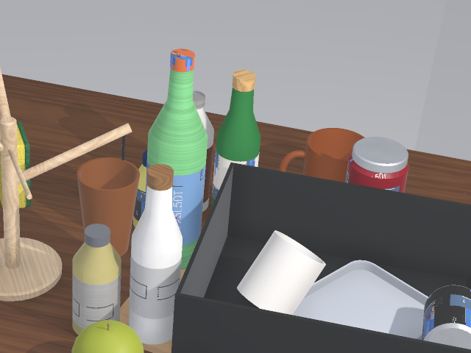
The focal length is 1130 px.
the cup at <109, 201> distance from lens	139 centimetres
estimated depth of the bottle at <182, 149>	141 centimetres
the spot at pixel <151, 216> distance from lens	130 centimetres
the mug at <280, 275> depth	138 centimetres
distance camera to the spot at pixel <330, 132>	167 centimetres
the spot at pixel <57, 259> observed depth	149 centimetres
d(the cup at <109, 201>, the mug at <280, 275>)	23 centimetres
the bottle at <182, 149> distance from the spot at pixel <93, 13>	250 centimetres
